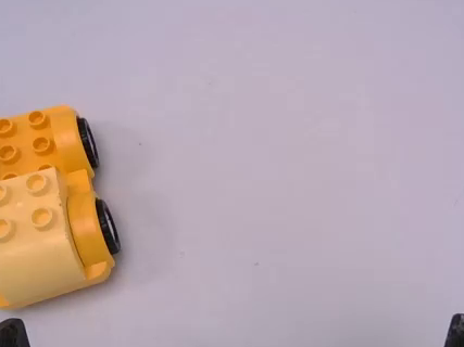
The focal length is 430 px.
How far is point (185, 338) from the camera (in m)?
0.191
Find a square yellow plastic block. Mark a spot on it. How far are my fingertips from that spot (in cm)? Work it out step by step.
Where the fingertips would meet: pixel (239, 341), depth ≈ 9.5 cm
Square yellow plastic block: pixel (35, 266), depth ≈ 16.8 cm
Ahead = object depth - fingertip depth = 16.8 - 9.5 = 7.3 cm
Right of the fingertips ≈ -8.0 cm
Down from the fingertips ≈ -0.3 cm
Distance = √(ahead² + right² + down²) = √(7.3² + (-8.0)² + (-0.3)²) = 10.8 cm
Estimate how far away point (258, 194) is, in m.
0.224
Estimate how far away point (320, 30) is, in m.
0.278
